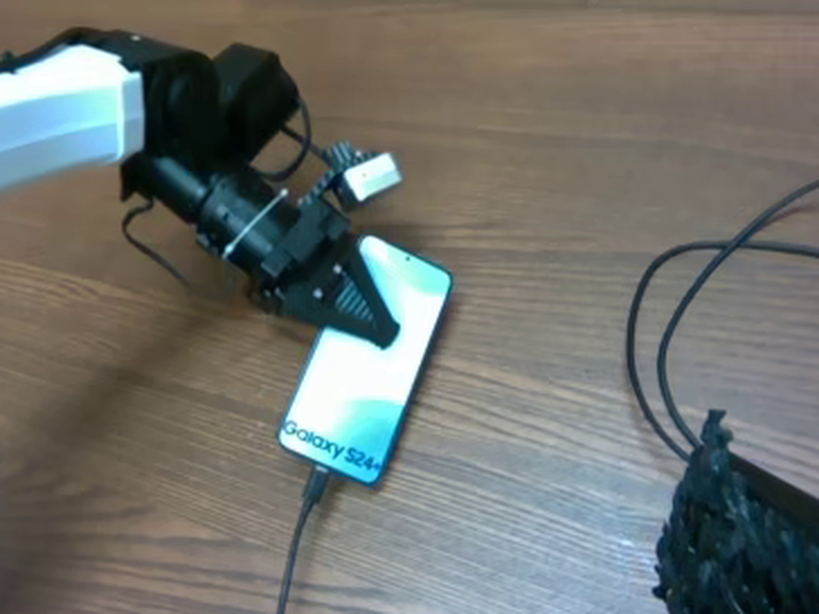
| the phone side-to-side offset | 2.1 cm right |
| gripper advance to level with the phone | 33.1 cm |
